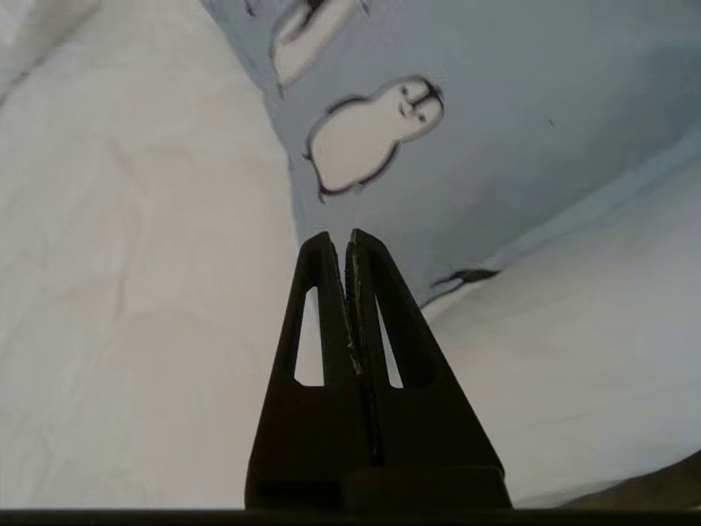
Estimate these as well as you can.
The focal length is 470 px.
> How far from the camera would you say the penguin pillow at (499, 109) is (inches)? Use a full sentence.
The z-distance from the camera to the penguin pillow at (499, 109) is 11.9 in.
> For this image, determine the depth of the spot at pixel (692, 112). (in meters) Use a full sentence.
Along the camera's viewing axis, the spot at pixel (692, 112) is 0.292 m out.
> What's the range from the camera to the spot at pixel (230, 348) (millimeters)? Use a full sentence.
From where the picture was taken, the spot at pixel (230, 348) is about 484 mm away.
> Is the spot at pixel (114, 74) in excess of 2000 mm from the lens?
no
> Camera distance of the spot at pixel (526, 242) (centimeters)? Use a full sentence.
The z-distance from the camera to the spot at pixel (526, 242) is 34.2 cm.
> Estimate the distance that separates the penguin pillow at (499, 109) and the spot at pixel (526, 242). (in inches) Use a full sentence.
The direct distance between the penguin pillow at (499, 109) and the spot at pixel (526, 242) works out to 3.8 in.
